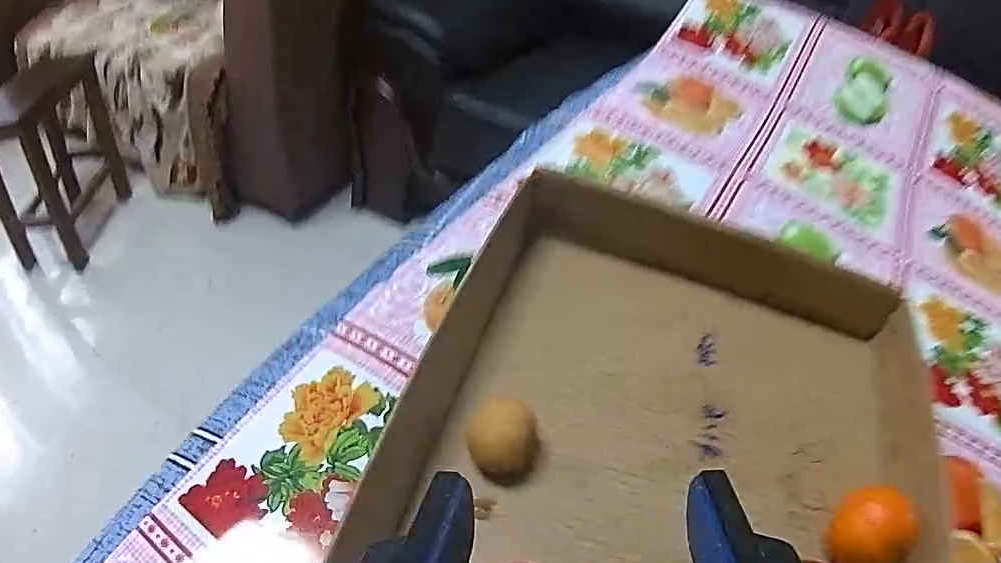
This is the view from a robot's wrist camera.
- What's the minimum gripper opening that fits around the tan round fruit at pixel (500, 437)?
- approx. 2.6 centimeters
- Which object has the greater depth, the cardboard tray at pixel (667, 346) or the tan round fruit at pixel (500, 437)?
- the cardboard tray
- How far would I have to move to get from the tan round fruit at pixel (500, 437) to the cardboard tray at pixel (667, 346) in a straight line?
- approx. 10.1 centimeters
